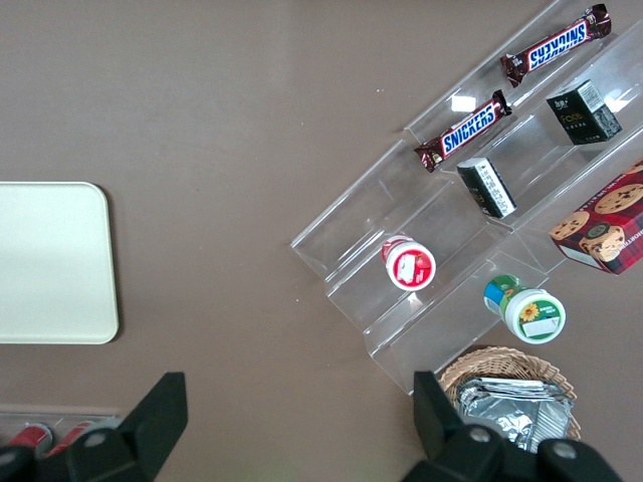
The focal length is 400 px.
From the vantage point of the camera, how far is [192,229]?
0.617 metres

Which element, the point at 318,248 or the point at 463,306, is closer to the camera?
the point at 463,306

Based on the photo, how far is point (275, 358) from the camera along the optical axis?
0.649 metres

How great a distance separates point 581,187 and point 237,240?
1.682 feet

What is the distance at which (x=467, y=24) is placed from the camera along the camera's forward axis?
0.564 meters

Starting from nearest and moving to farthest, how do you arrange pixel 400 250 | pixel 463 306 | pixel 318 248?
pixel 400 250
pixel 463 306
pixel 318 248

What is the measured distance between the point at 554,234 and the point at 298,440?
509mm

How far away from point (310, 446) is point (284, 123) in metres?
0.530

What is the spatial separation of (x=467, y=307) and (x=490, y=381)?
0.145m

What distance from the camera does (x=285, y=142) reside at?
0.591 m

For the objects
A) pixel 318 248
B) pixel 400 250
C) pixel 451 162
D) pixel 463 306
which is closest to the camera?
pixel 400 250

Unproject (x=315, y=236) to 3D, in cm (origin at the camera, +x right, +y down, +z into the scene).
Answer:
(-1.8, -0.2, 60.9)

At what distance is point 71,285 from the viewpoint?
2.082ft

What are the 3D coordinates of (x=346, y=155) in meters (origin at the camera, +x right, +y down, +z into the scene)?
(0.027, -0.124, 0.594)

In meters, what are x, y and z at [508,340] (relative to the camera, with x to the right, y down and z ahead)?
(0.291, 0.165, 0.642)

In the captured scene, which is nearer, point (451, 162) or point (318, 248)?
point (451, 162)

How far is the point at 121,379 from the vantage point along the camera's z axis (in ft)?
2.171

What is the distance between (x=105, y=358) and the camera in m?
0.656

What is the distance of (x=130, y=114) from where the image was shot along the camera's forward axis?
0.589 m

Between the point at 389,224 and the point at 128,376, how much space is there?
0.493 meters

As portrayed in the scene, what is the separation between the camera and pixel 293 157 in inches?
23.43

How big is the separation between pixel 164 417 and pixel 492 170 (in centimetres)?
40.3

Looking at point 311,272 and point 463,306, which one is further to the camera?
point 311,272
